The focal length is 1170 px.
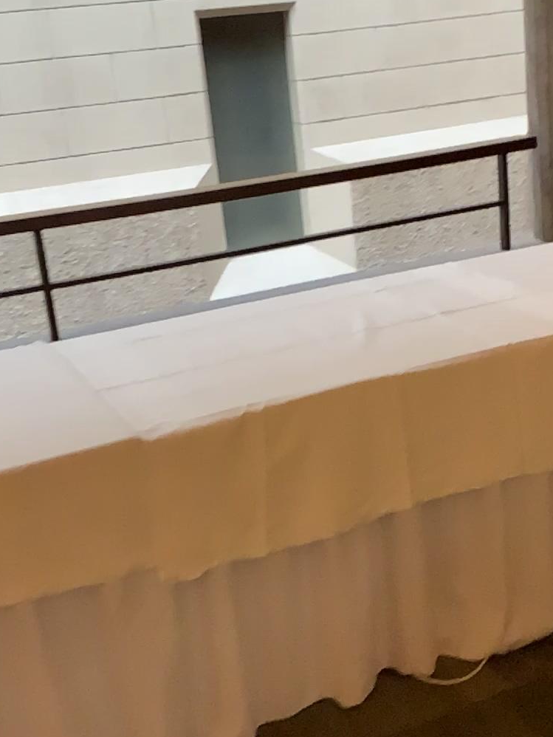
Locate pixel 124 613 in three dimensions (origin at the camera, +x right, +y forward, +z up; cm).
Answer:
(-31, 242, -50)

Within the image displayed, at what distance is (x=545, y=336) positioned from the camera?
2681mm

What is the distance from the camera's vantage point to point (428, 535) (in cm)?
267

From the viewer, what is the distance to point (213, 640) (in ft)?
8.25

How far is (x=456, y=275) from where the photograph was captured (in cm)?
337

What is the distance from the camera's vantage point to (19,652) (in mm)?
2336

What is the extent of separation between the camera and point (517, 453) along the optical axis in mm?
2680

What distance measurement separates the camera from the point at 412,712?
8.48 ft

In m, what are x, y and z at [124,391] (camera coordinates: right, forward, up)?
(-0.33, 2.58, -0.05)

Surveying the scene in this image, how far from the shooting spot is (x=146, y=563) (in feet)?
7.79

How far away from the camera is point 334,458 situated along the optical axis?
251cm

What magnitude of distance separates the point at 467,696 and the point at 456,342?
0.80 metres

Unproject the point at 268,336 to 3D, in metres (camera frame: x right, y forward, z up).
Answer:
(-0.02, 2.90, 0.08)
